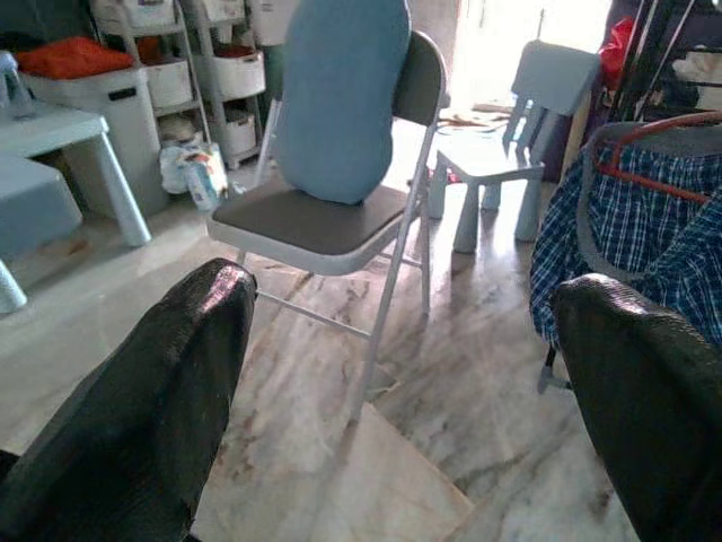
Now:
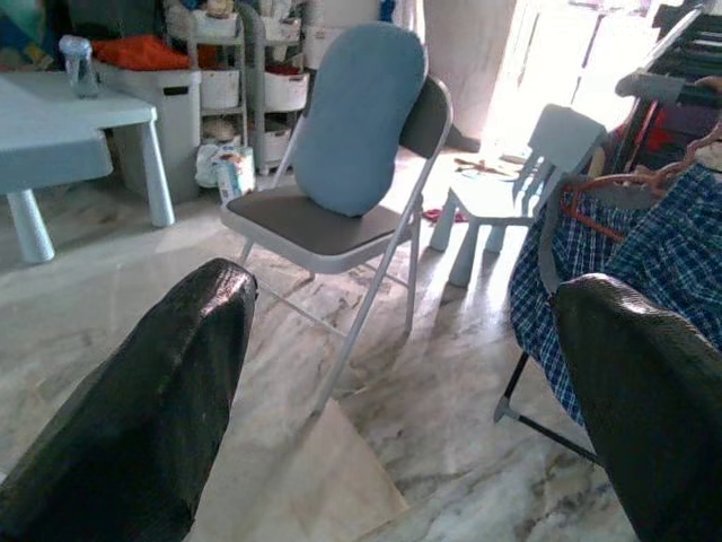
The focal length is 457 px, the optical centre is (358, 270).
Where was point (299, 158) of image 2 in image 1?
[280, 148]
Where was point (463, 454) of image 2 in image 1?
[516, 436]
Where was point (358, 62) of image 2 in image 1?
[329, 28]
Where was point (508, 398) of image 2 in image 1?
[550, 366]
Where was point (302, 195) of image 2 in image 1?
[292, 189]
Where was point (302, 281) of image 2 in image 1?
[303, 278]
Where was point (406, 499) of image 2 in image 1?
[470, 498]
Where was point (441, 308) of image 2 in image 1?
[454, 281]
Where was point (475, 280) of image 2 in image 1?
[480, 244]
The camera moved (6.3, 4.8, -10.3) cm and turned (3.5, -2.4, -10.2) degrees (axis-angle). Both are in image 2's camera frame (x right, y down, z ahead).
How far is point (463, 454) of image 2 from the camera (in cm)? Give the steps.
Same point in image 1: (516, 436)
Lens distortion: small
With the camera's turn undone = (516, 436) rotated by (-3.5, 2.4, 10.2) degrees = (506, 499)
Disparity in y = 499 - 454 = 45 px
Pixels from centre = 499 - 270 = 229 px
Depth = (focal length · move down - pixels from centre · move ahead) / disparity = (457 · 4.8 - 229 · (-10.3)) / 45 = (2193.6 - (-2358.7)) / 45 = 4552.3 / 45 = 101.2 cm
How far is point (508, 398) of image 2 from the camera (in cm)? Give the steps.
Same point in image 1: (550, 366)
Lens distortion: small
With the camera's turn undone = (550, 366) rotated by (-3.5, 2.4, 10.2) degrees = (553, 433)
Disparity in x = 553 - 508 = 45 px
Pixels from centre = 553 - 358 = 195 px
Depth = (focal length · move right - pixels from centre · move ahead) / disparity = (457 · 6.3 - 195 · (-10.3)) / 45 = (2879.1 - (-2008.5)) / 45 = 4887.6 / 45 = 108.6 cm
